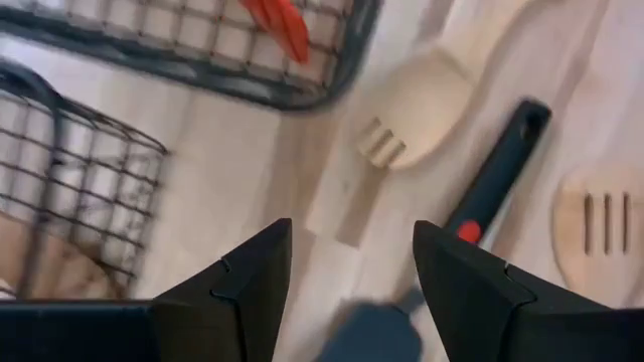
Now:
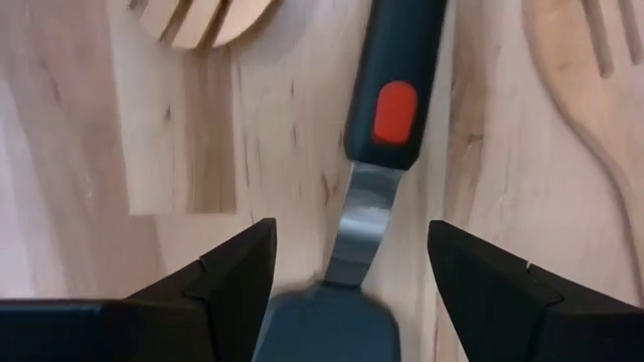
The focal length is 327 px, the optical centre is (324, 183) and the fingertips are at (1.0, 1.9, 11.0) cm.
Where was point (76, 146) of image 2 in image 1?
[294, 184]
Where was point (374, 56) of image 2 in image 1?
[467, 205]
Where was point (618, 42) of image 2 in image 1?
[599, 238]
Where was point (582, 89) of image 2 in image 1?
[572, 256]
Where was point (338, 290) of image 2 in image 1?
[398, 314]
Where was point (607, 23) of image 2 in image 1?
[594, 225]
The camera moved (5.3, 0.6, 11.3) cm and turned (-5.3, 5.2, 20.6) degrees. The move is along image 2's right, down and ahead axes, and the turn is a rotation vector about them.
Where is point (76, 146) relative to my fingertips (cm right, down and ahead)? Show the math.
In image 1: (294, 184)
Lens distortion: small
Without the rotation = (294, 184) rotated by (5.3, -5.2, -20.6) degrees = (261, 170)
Parallax in x = 261 − 76 = 185 px
Pixels from centre = 261 − 324 = -63 px
Depth = (focal length × move right − pixels from centre × move ahead) ÷ parallax = (327 × 5.3 − (-63) × 11.3) ÷ 185 = (1733.1 − (-711.9)) ÷ 185 = 2445 ÷ 185 = 13.2 cm
Right of the camera = (x − centre x) × depth ÷ focal length = (76 − 324) × 13.2 ÷ 327 = -10.0 cm
Down from the camera = (y − centre y) × depth ÷ focal length = (146 − 183) × 13.2 ÷ 327 = -1.5 cm
Offset = (right, down, depth) − fingertips = (-10.0, -1.5, 13.2) − (1.0, 1.9, 11.0) = (-11.0, -3.4, 2.2) cm
Between the fingers? no
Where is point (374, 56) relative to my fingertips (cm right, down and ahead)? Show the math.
In image 1: (467, 205)
Lens distortion: small
Without the rotation = (467, 205) rotated by (5.3, -5.2, -20.6) degrees = (427, 130)
Parallax in y = 130 − 56 = 74 px
Pixels from centre = 130 − 183 = -53 px
Depth = (focal length × move down − pixels from centre × move ahead) ÷ parallax = (327 × 0.6 − (-53) × 11.3) ÷ 74 = (196.2 − (-598.9)) ÷ 74 = 795.1 ÷ 74 = 10.7 cm
Right of the camera = (x − centre x) × depth ÷ focal length = (374 − 324) × 10.7 ÷ 327 = 1.6 cm
Down from the camera = (y − centre y) × depth ÷ focal length = (56 − 183) × 10.7 ÷ 327 = -4.2 cm
Offset = (right, down, depth) − fingertips = (1.6, -4.2, 10.7) − (1.0, 1.9, 11.0) = (0.6, -6.1, -0.3) cm
Between the fingers? no
